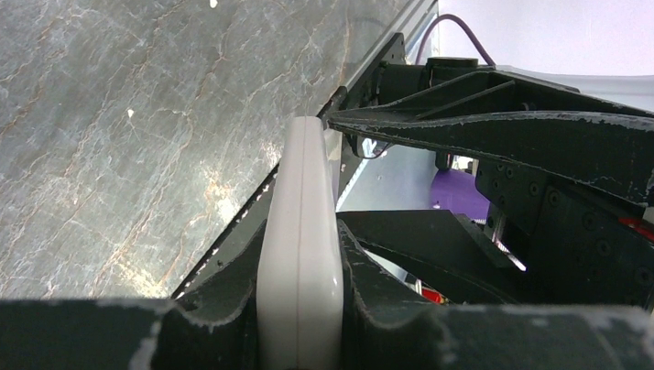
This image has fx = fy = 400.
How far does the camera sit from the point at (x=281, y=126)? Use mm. ~359mm.
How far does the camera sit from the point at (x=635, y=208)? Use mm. ~129mm.
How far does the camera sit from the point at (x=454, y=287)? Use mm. ~165mm.
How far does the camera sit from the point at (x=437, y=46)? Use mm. ~769mm.
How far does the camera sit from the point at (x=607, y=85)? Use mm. ~342mm.
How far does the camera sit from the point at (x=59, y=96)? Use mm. ~186mm.
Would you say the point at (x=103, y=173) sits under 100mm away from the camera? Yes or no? No.
